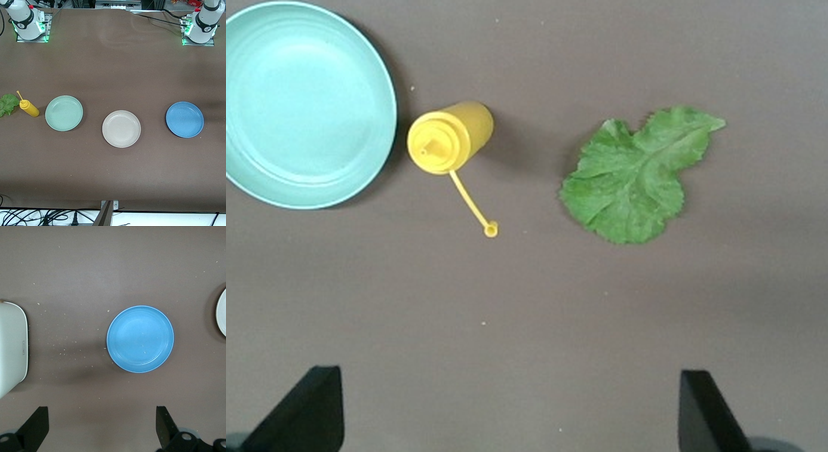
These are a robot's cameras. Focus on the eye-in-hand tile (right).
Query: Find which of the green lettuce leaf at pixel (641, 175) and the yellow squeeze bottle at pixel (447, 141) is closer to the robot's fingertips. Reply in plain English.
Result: For the green lettuce leaf at pixel (641, 175) versus the yellow squeeze bottle at pixel (447, 141), the item nearer the tool tip is the yellow squeeze bottle.
